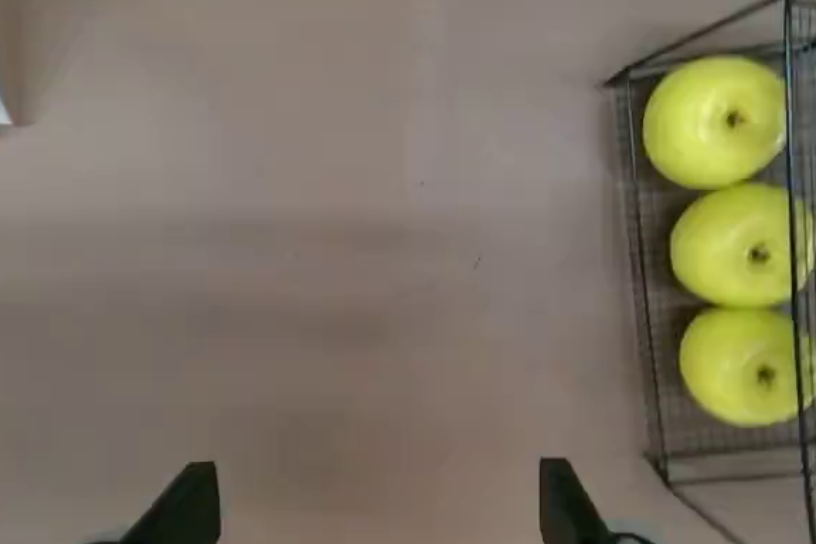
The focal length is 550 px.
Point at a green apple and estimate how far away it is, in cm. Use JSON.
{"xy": [713, 123], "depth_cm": 43.6}
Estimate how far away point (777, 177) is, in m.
0.508
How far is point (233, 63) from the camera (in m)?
0.567
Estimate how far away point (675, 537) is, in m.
0.590
